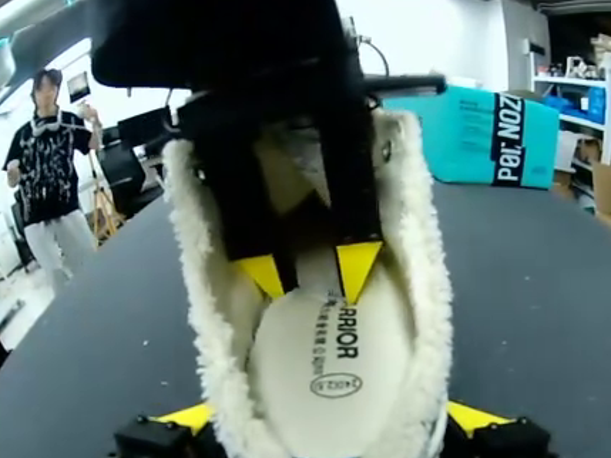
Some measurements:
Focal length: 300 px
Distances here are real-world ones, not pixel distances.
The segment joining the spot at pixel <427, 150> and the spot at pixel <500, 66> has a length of 418 centimeters.
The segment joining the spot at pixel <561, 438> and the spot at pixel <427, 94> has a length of 15 centimeters.
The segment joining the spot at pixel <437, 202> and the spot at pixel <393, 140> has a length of 23 centimeters.
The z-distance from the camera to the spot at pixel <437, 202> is 32 centimeters.
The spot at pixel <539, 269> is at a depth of 18 centimeters.
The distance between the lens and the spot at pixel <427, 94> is 10 centimeters.
